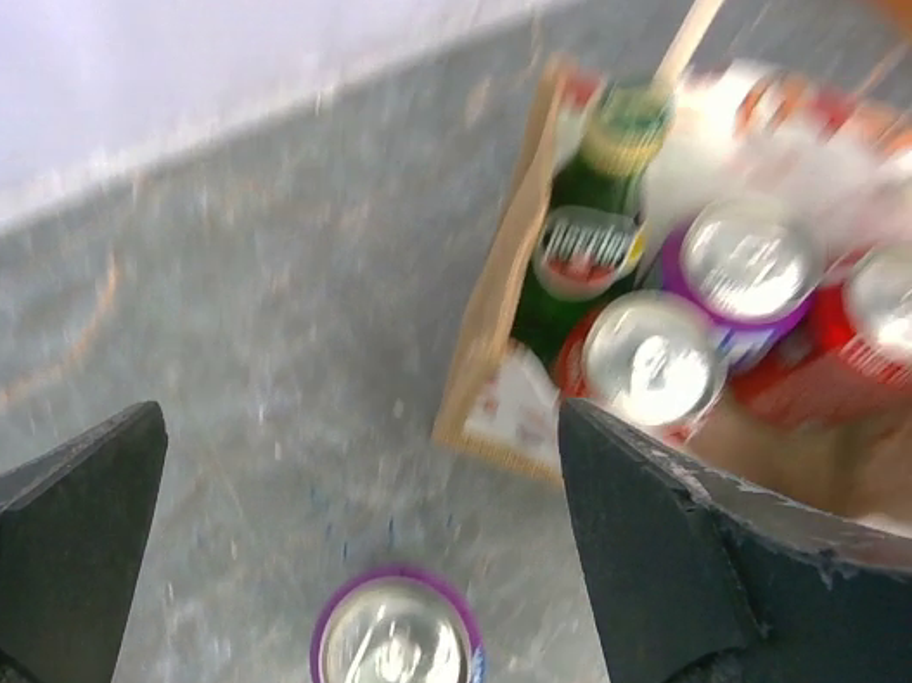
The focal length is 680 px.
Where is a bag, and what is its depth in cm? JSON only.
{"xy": [485, 369], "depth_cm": 24.9}
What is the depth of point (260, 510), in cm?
37.1
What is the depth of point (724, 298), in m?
0.279
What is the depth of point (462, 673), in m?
0.236
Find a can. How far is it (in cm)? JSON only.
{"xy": [397, 668], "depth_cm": 23.7}
